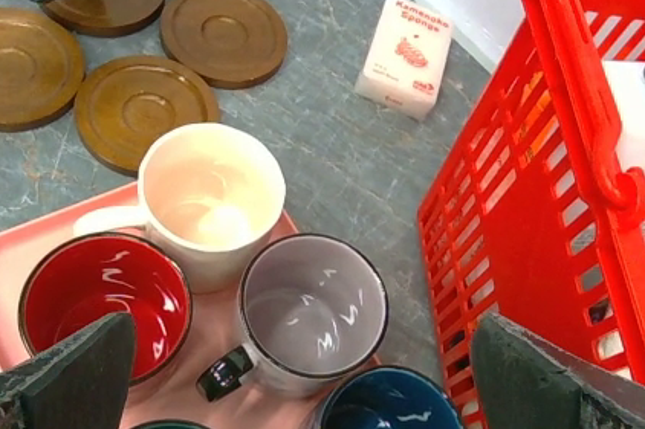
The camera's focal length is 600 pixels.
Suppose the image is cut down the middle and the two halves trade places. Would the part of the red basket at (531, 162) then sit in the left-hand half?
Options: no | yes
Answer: yes
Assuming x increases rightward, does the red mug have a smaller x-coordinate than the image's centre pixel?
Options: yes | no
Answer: yes
